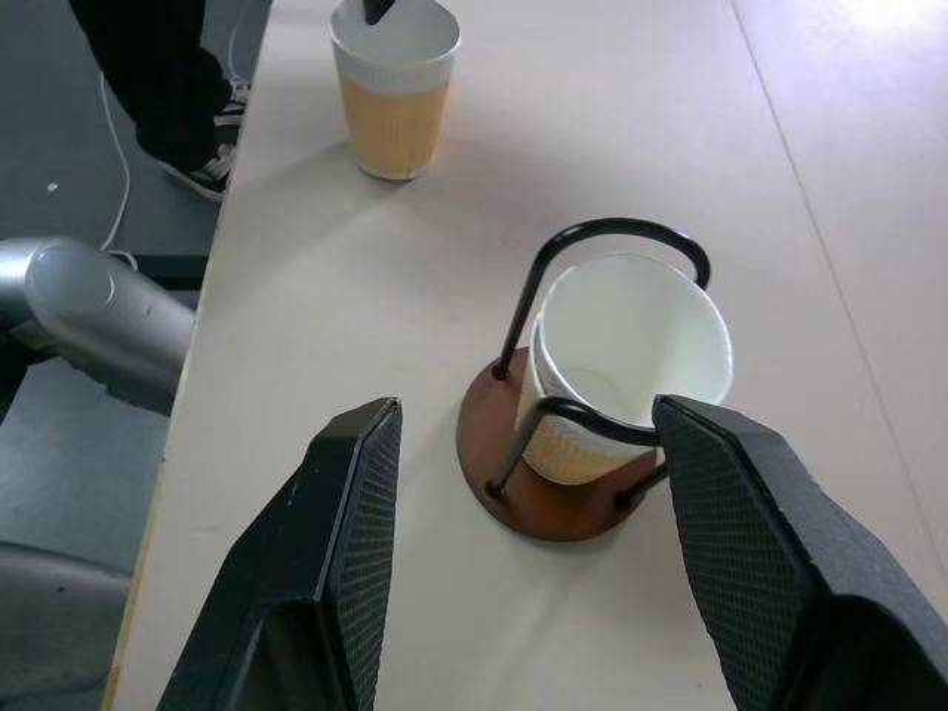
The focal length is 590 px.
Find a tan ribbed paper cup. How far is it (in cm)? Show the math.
Location: (387, 148)
Edge pixels: (341, 89), (446, 89)
Apparent size = 446 - 341 = 105 px
Actual size ~ 5.9 cm
Distance = focal length * actual size / apparent size = 590 * 5.9 / 105 = 33.2 cm
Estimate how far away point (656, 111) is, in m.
0.445
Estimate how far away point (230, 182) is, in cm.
36.5
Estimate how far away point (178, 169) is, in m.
1.243
